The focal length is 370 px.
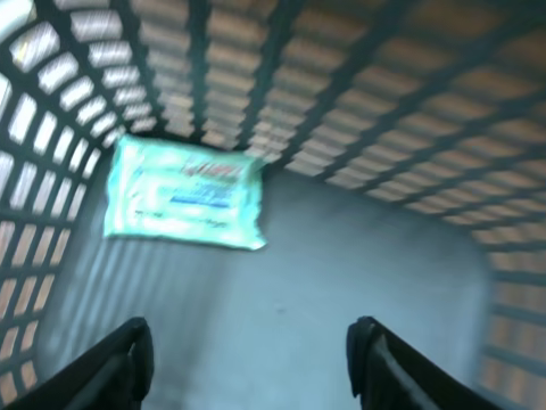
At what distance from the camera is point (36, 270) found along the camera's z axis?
0.791 ft

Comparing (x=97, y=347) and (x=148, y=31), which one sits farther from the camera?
(x=148, y=31)

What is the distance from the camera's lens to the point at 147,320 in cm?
29.3

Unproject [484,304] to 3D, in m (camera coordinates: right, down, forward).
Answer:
(0.188, 0.089, 0.337)

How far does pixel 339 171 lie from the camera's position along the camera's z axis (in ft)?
0.962

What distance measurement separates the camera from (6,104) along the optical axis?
167 mm

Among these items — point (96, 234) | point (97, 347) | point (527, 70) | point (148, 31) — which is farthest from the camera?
point (96, 234)

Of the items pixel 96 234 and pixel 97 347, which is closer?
pixel 97 347

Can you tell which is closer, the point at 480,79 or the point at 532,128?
the point at 480,79

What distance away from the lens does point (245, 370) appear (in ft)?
0.988

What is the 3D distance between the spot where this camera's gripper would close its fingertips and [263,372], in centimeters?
23.3

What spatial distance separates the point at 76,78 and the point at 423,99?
0.180 metres

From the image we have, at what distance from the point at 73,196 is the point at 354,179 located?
21.5cm

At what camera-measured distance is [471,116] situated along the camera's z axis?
181 millimetres

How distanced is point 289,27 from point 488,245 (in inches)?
11.15

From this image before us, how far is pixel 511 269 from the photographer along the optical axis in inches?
12.89

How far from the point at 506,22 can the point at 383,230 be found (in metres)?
0.224

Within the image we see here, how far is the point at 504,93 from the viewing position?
0.518 ft

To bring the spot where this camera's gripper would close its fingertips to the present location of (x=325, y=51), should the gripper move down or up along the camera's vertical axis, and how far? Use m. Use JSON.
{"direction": "up", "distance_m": 0.100}

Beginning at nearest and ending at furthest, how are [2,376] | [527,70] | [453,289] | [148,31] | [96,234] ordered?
[527,70] → [148,31] → [2,376] → [96,234] → [453,289]

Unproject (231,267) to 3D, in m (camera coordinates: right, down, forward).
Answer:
(-0.035, 0.052, 0.308)

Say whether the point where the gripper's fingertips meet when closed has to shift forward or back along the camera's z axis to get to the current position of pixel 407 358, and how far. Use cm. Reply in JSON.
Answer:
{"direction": "back", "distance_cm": 2.4}

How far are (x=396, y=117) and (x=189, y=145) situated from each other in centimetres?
17.4

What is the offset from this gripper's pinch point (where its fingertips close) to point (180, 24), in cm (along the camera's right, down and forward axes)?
(-3.6, -11.5, 6.8)

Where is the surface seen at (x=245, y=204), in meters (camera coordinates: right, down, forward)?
(-0.022, 0.000, 0.290)

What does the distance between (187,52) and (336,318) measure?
0.239m

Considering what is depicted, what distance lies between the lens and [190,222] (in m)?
0.285
